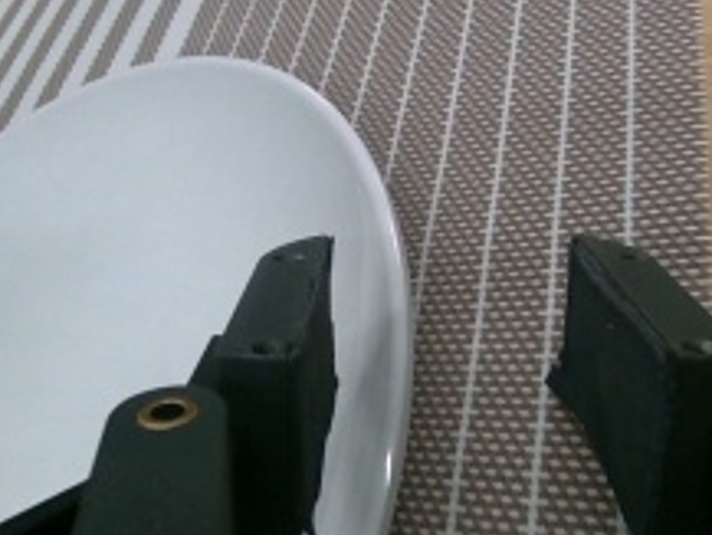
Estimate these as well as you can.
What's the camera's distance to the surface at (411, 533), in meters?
Close to 0.111 m.
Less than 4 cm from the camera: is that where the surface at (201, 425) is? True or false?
false
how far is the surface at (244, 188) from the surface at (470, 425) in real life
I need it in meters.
Best guess: 0.078 m.
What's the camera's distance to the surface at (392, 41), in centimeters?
Depth: 17.7 cm.
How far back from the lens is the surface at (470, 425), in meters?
0.115 m or so.
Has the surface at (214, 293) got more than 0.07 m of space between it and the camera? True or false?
true
